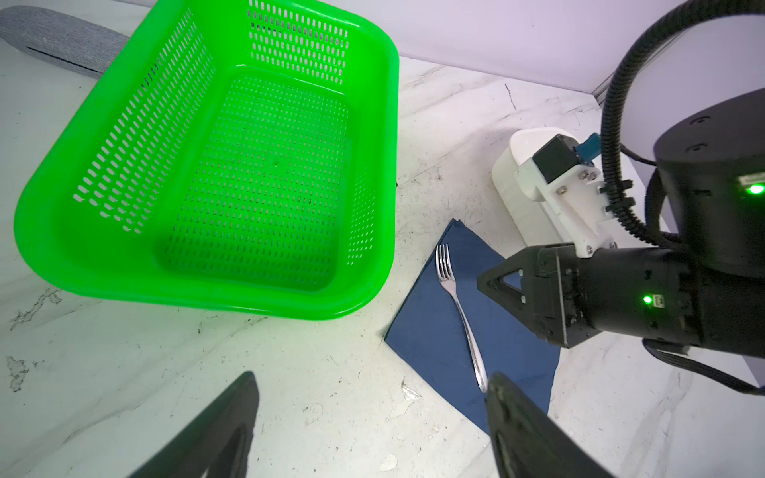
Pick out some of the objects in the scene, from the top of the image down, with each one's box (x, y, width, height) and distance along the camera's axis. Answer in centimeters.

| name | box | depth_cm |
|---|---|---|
| green plastic basket | [15, 0, 384, 319] | 34.3 |
| dark blue napkin | [385, 219, 174, 214] | 31.6 |
| silver fork | [435, 245, 53, 149] | 35.2 |

